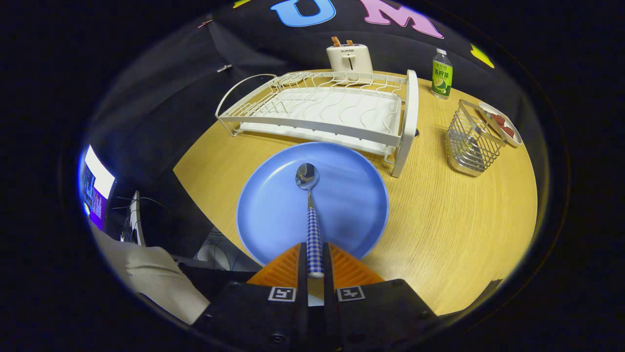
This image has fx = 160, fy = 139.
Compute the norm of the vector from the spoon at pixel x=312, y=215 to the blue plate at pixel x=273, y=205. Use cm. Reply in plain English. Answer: Around 6.6 cm.
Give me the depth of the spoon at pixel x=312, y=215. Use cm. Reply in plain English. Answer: The spoon at pixel x=312, y=215 sits about 17.5 cm away.
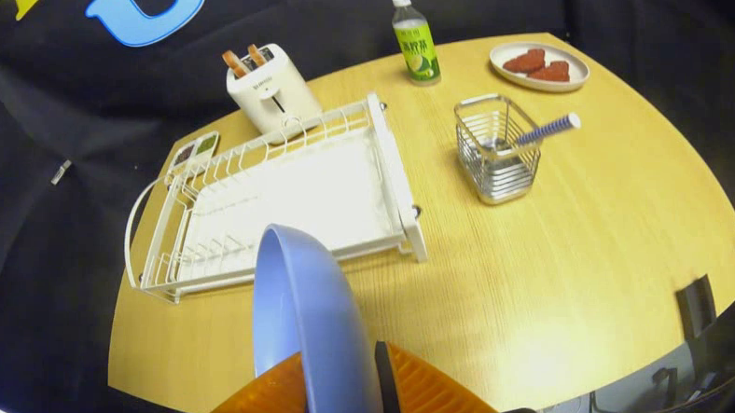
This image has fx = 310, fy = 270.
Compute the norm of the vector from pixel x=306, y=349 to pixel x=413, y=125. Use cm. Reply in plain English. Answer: Around 45.2 cm.
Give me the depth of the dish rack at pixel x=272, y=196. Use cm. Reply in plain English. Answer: The dish rack at pixel x=272, y=196 sits about 45.4 cm away.
